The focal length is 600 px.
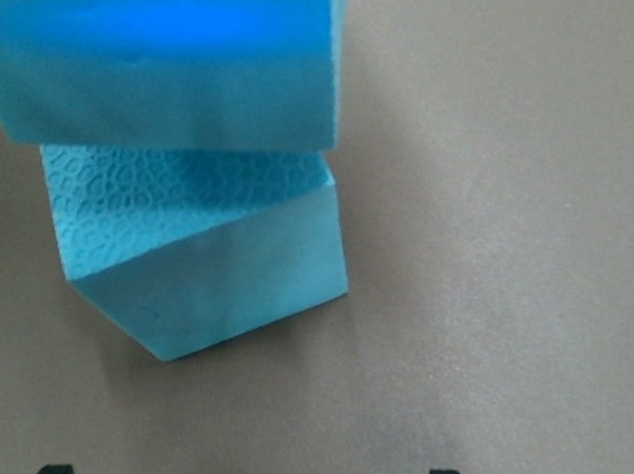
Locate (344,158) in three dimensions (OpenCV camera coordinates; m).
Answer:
(0.009, -0.026, 0.206)

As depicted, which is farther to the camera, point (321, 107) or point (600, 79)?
point (600, 79)

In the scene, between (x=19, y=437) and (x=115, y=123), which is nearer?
(x=115, y=123)

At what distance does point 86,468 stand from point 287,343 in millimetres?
68

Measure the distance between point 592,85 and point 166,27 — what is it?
0.167 metres

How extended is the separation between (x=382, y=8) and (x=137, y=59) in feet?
0.517

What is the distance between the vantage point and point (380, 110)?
21.3 cm

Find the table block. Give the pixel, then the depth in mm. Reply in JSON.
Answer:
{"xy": [208, 253], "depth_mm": 135}

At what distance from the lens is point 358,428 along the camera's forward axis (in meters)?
0.166

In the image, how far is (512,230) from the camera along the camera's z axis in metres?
0.189

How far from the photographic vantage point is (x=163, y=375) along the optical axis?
0.177 meters

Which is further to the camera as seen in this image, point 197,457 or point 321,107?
point 197,457

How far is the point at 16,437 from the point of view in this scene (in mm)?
171

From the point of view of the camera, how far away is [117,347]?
182 millimetres

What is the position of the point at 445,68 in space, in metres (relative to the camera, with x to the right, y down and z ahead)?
(0.046, -0.060, 0.219)

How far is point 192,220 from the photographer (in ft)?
0.420

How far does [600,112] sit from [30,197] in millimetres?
198

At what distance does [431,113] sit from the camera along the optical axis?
0.691 ft
